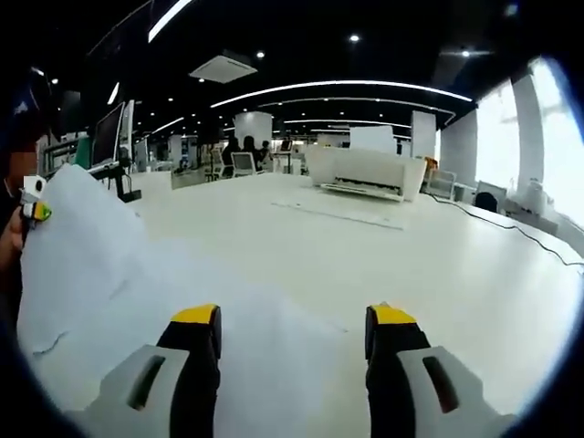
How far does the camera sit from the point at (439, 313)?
~124 millimeters

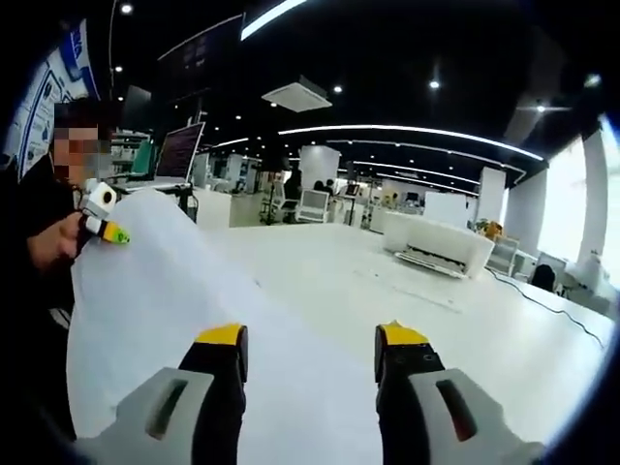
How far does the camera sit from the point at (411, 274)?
~512 millimeters

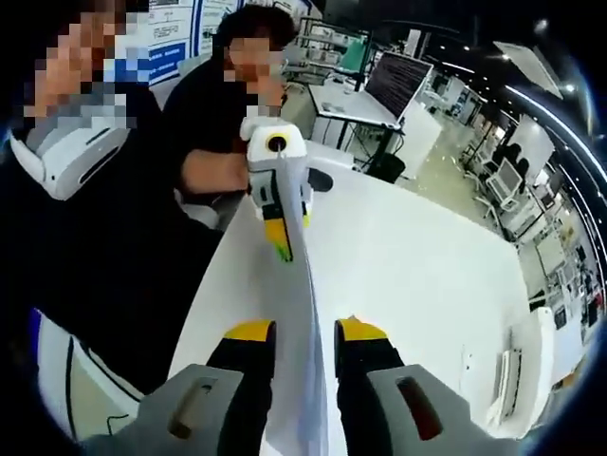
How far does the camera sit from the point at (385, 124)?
~499 millimeters

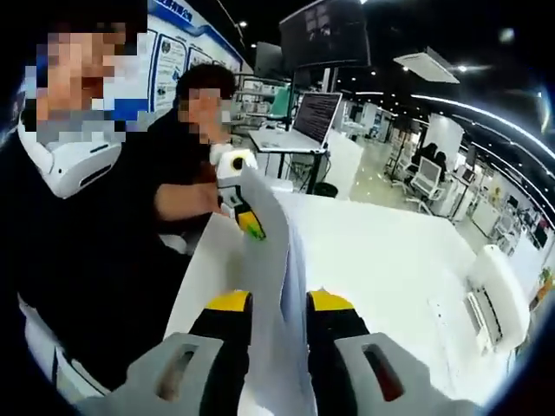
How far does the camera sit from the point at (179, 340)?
~51 millimeters

